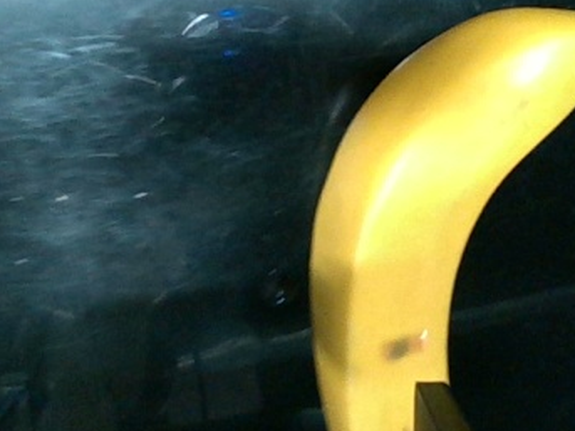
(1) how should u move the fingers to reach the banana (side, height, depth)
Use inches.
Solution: Move the gripper 2.1 inches right, 2.7 inches up and 0.0 inches back.
